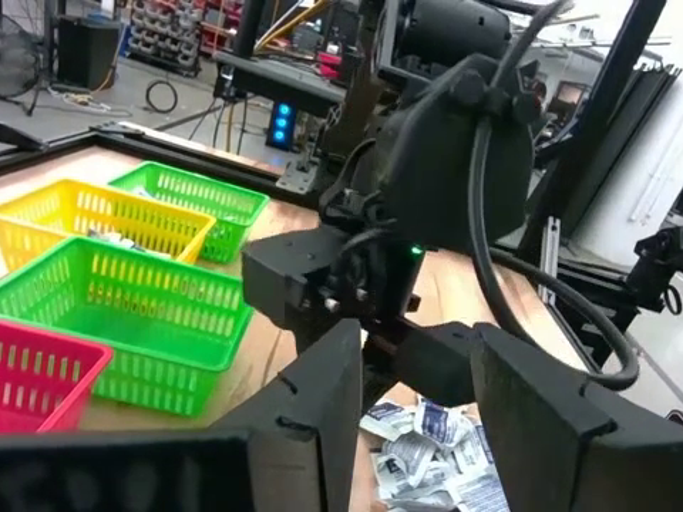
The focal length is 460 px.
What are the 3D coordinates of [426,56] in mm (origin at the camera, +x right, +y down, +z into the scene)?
(45, -106, 241)

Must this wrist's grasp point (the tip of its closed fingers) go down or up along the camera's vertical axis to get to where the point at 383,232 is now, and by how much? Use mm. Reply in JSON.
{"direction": "up", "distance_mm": 32}

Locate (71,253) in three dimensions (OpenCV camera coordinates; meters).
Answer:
(-0.210, -0.002, 0.376)

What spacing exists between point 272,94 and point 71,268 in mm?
906

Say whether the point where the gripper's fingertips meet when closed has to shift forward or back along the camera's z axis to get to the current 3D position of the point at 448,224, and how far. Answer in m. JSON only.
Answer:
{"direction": "forward", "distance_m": 0.076}

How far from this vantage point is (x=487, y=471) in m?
0.335

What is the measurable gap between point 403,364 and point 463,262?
0.556m

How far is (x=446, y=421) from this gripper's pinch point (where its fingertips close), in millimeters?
299

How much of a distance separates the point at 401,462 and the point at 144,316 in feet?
0.806

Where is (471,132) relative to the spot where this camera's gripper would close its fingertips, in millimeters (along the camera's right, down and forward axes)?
(32, -68, 69)

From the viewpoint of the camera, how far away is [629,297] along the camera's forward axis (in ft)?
2.616

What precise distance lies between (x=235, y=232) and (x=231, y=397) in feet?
0.732

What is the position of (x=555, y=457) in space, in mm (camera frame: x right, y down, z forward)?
(31, 29, 64)

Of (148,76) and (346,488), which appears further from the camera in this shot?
(148,76)

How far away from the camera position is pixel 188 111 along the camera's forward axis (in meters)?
3.941

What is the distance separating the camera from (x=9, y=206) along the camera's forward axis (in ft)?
1.377

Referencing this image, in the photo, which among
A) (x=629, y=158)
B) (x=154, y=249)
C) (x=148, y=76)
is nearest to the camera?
(x=154, y=249)

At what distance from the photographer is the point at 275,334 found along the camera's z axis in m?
0.446

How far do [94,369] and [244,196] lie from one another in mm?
366

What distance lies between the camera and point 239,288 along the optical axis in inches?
15.49

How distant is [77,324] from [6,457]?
0.388 metres

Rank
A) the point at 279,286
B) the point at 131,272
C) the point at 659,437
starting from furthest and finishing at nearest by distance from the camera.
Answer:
1. the point at 131,272
2. the point at 279,286
3. the point at 659,437

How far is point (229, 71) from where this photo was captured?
121.4cm

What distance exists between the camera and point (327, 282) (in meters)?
0.233

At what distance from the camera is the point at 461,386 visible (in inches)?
8.49

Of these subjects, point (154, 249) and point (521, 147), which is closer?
point (521, 147)

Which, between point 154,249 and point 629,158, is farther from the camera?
point 629,158
